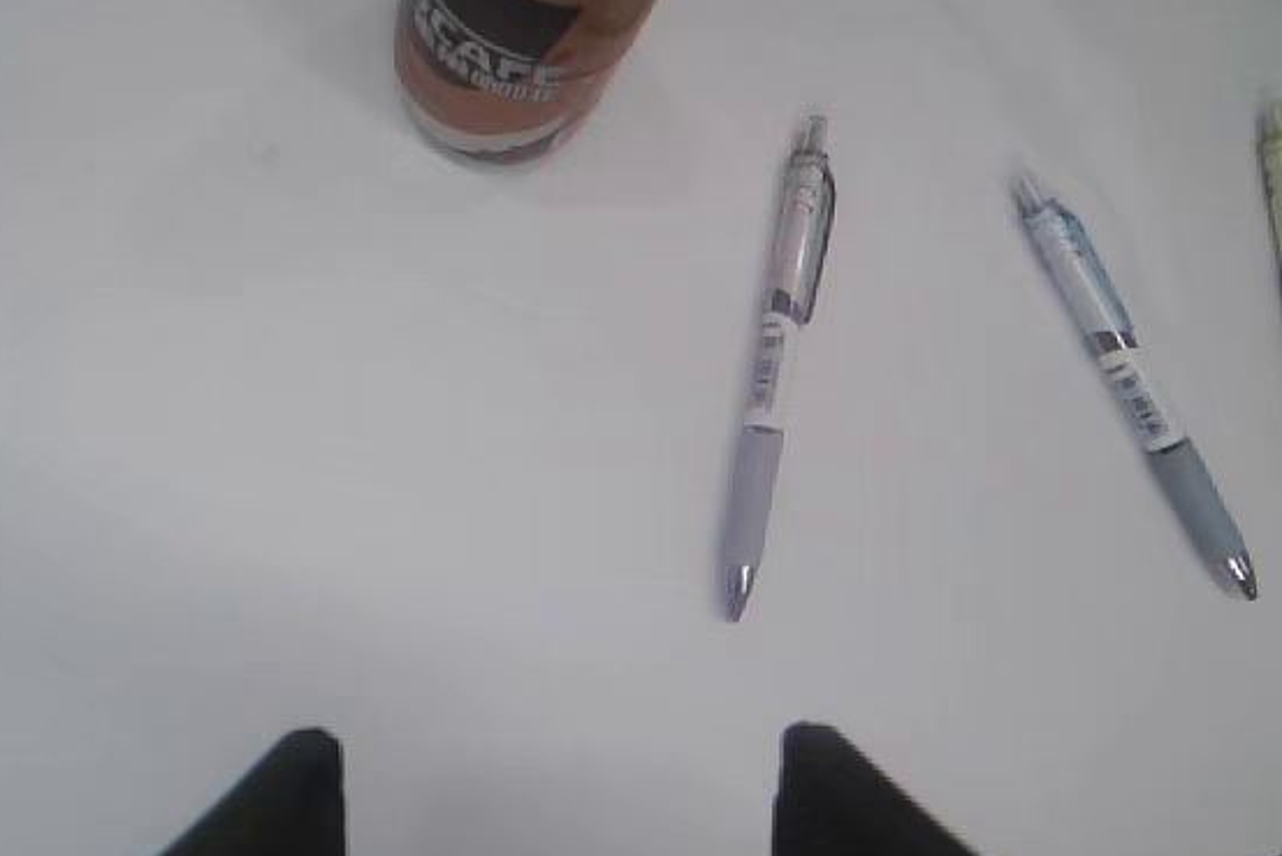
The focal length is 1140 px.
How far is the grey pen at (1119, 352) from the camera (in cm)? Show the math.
Physical span ~ 14.1 cm
Opposite edges: (1026, 175), (1247, 596)
Apparent span = sqrt((1247 - 1026)**2 + (596 - 175)**2) = 475 px
Distance = focal length * physical span / apparent span = 1140 * 14.1 / 475 = 33.8 cm
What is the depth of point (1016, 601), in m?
0.328
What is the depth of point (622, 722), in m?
0.300
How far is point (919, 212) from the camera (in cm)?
32.9
